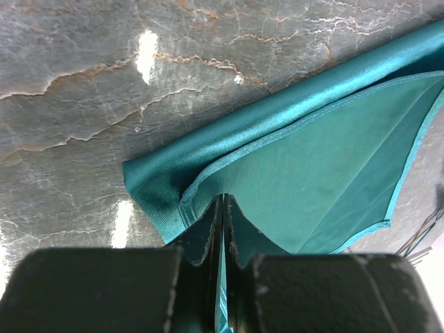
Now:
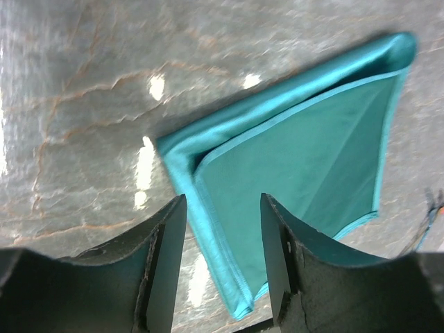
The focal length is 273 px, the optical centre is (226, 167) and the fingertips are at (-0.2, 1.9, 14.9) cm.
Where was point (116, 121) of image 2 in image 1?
[57, 144]
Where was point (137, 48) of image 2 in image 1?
[83, 26]
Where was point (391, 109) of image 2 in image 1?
[435, 111]
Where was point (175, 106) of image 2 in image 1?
[153, 117]
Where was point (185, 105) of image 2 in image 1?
[169, 115]
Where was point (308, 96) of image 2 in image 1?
[342, 96]
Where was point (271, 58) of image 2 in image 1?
[301, 44]
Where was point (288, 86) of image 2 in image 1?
[318, 84]
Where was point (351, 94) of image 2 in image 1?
[397, 90]
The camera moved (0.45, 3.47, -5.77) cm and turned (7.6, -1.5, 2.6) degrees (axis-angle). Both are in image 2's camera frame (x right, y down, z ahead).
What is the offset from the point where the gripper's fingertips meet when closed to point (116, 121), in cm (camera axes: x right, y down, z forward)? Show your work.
Same point in image 1: (57, 144)
Lens distortion: small
Without the rotation = (57, 144) rotated by (-7.6, 1.5, -2.6) degrees = (67, 188)
Disparity in y = 188 - 121 = 67 px
Pixels from centre = 188 - 167 = 21 px
Depth = (focal length · move down - pixels from centre · move ahead) / disparity = (273 · 3.47 - 21 · (-5.77)) / 67 = (947.31 - (-121.17)) / 67 = 1068.48 / 67 = 15.9 cm
Right of the camera = (x - centre x) · depth / focal length = (116 - 226) · 15.9 / 273 = -6.4 cm
Down from the camera = (y - centre y) · depth / focal length = (121 - 167) · 15.9 / 273 = -2.7 cm
Offset = (right, down, depth) - fingertips = (-6.4, -2.7, 15.9) - (-0.2, 1.9, 14.9) = (-6.2, -4.6, 1.0) cm
Would closing now pinch that exact spot? no
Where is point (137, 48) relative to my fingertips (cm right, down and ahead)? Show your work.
Same point in image 1: (83, 26)
Lens distortion: small
Without the rotation = (83, 26) rotated by (-7.6, 1.5, -2.6) degrees = (94, 77)
Disparity in x = 94 - 137 = -43 px
Pixels from centre = 94 - 226 = -132 px
Depth = (focal length · move right - pixels from centre · move ahead) / disparity = (273 · 0.45 - (-132) · (-5.77)) / (-43) = (122.85 - 761.64) / (-43) = -638.79 / (-43) = 14.9 cm
Right of the camera = (x - centre x) · depth / focal length = (137 - 226) · 14.9 / 273 = -4.9 cm
Down from the camera = (y - centre y) · depth / focal length = (48 - 167) · 14.9 / 273 = -6.5 cm
Offset = (right, down, depth) - fingertips = (-4.9, -6.5, 14.9) - (-0.2, 1.9, 14.9) = (-4.7, -8.4, 0.0) cm
Would closing now pinch that exact spot? no
